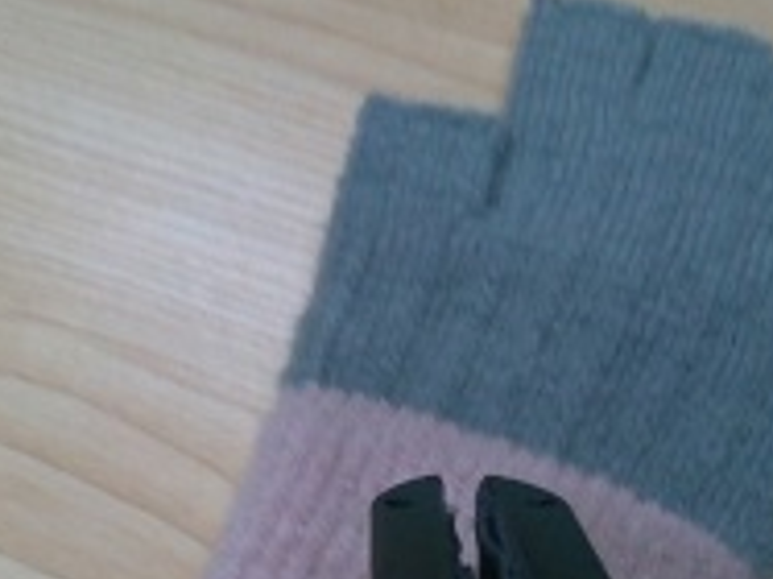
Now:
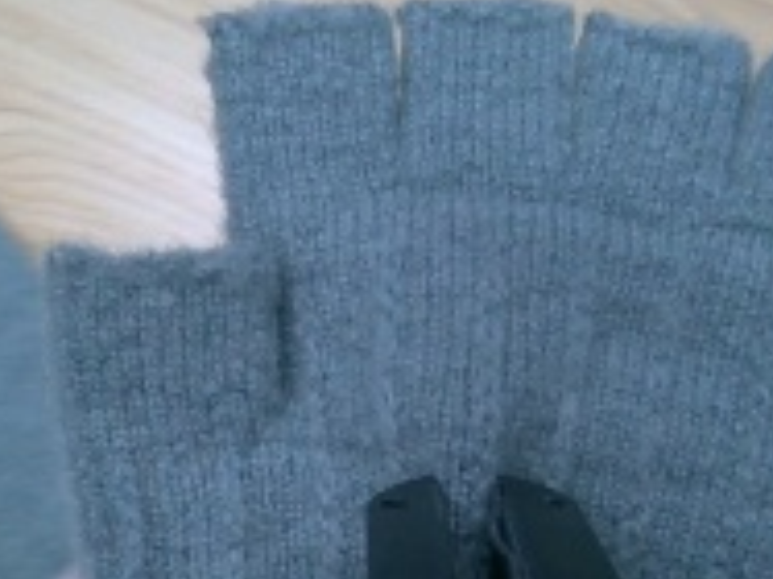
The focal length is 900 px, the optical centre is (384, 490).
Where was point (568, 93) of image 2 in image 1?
moved
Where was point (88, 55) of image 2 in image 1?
out of view
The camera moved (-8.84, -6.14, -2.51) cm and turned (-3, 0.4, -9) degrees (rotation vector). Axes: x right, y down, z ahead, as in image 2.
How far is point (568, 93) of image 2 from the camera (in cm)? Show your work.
Match in image 1: it moved, so can't triangulate
Estimated depth ≈ 11.1 cm
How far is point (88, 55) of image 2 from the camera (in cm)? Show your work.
Match in image 1: out of view, so can't triangulate
Estimated depth ≈ 24.2 cm
